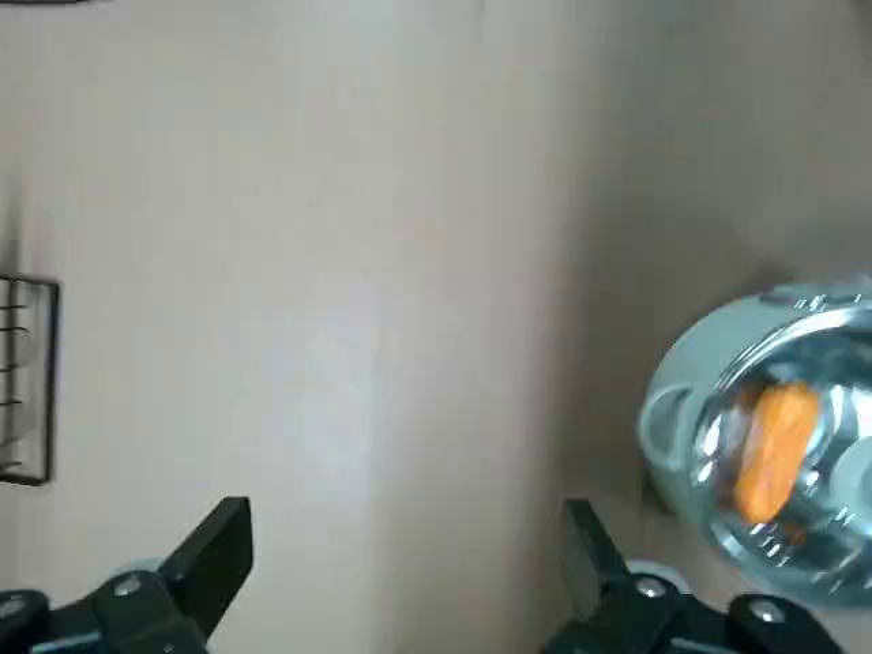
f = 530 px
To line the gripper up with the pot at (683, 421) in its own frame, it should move 19.6 centimeters right and 5.0 centimeters down.
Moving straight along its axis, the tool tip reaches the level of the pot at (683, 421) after 25.6 centimeters.
